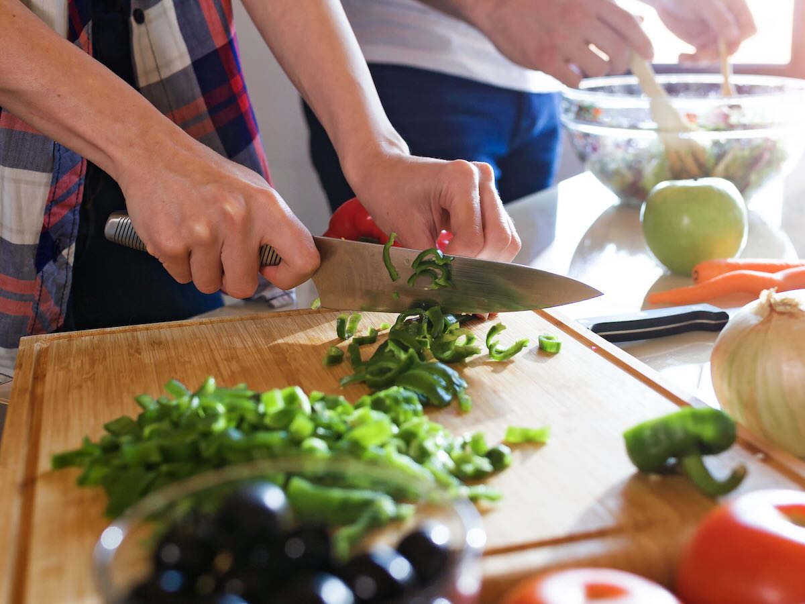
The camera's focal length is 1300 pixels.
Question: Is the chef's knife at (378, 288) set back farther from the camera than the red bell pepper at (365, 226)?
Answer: No.

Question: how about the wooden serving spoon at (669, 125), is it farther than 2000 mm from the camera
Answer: No.

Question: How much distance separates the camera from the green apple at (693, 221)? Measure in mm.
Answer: In camera coordinates, the green apple at (693, 221) has a depth of 974 mm.

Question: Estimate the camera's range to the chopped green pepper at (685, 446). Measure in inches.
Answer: The chopped green pepper at (685, 446) appears at a camera distance of 25.9 in.

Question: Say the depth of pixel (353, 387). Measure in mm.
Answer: The camera is separated from pixel (353, 387) by 773 mm.

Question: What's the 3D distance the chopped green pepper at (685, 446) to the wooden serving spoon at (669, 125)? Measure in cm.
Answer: The distance separating the chopped green pepper at (685, 446) and the wooden serving spoon at (669, 125) is roughly 49.0 cm.

